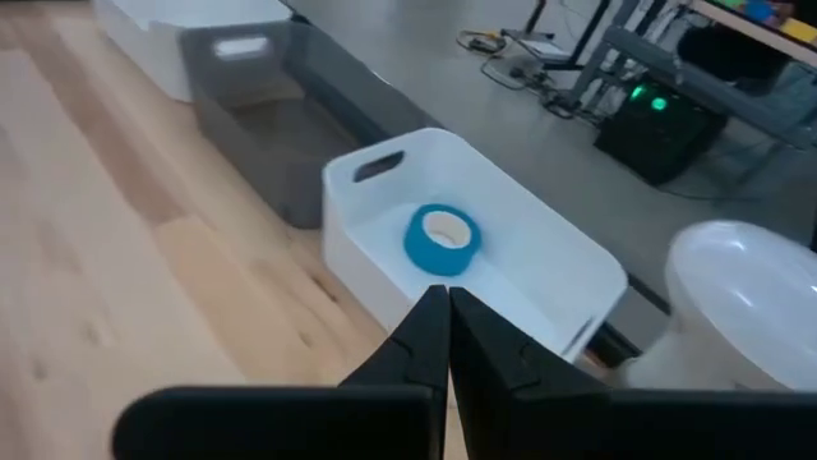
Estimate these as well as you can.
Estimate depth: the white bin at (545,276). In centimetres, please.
That's 33.9 cm.

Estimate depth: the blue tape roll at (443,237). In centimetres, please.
That's 35.3 cm.

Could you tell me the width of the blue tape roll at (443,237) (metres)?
About 0.058 m.

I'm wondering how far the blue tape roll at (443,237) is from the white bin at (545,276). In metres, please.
Straight line: 0.089 m.

